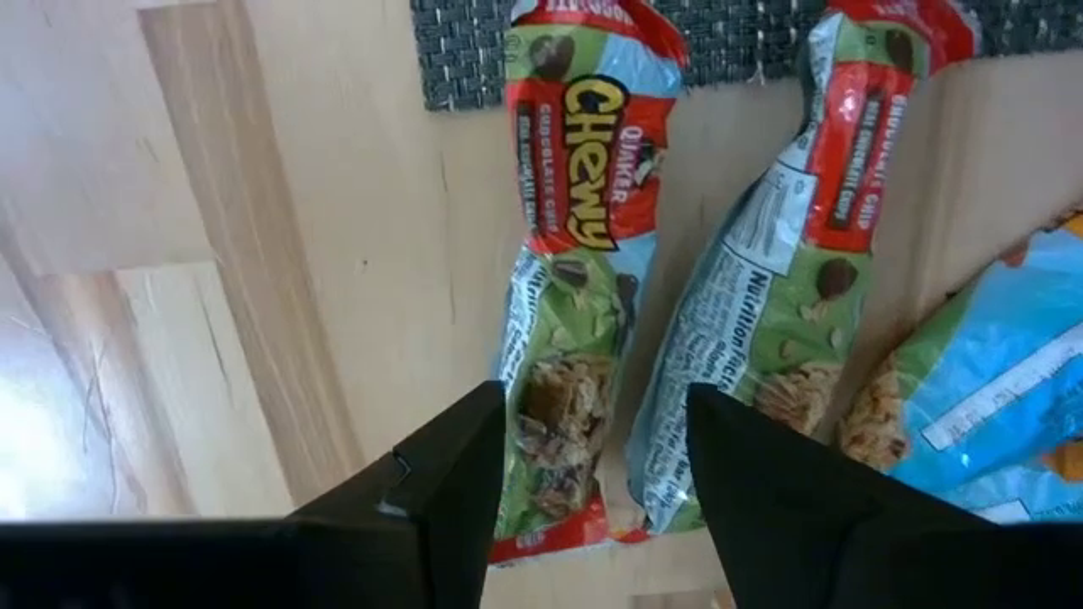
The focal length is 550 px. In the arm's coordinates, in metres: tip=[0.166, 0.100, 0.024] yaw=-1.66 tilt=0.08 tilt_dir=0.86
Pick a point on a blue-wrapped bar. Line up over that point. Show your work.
Blue-wrapped bar: at (1000, 389)
Where the gripper would land: (596, 404)
Offset right in the picture ~ 0.087 m
Offset up in the picture ~ 0.000 m
Picture right, in the arm's axes = (cos(yaw), sin(yaw)) = (cos(-1.66), sin(-1.66)) = (-0.089, -0.996)
Picture up, in the arm's axes = (-sin(yaw), cos(yaw)) = (0.996, -0.089)
Move = offset right * picture right + offset up * picture up = 0.087 * (-0.089, -0.996) + 0.000 * (0.996, -0.089) = (-0.008, -0.087) m
Goal = tip + move = (0.166, 0.100) + (-0.008, -0.087) = (0.158, 0.013) m
Length of the move = sqrt((-0.008)**2 + (-0.087)**2) = 0.087 m
Lined up before moving (within 0.02 m)? 0.087 >= 0.02, so no
